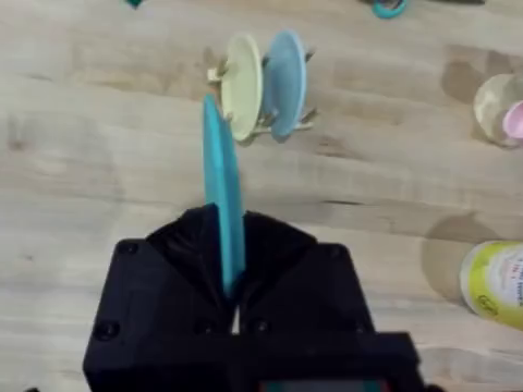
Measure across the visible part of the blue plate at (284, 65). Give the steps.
True span ≈ 11.4 cm
Edges: (284, 31), (284, 137)
Span in the image = 137 − 31 = 106 px
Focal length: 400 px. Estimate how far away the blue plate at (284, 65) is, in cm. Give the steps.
Depth = focal length × true span ÷ span in the image = 400 × 11.4 ÷ 106 = 43.0 cm
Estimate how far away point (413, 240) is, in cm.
52.9
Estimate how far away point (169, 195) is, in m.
0.487
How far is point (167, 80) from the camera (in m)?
0.495
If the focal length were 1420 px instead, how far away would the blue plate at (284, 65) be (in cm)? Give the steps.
Depth = focal length × true span ÷ span in the image = 1420 × 11.4 ÷ 106 = 152.7 cm
